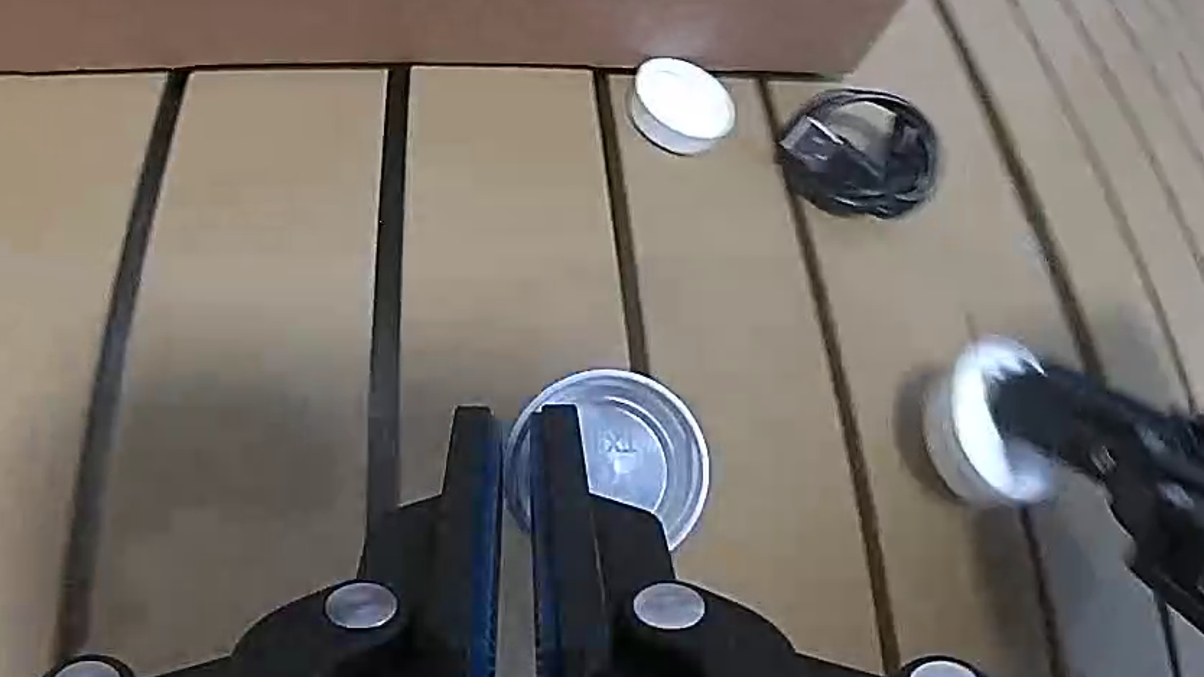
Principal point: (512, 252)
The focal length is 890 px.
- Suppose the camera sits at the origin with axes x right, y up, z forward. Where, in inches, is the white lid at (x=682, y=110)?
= (1.9, 1.1, 9.7)
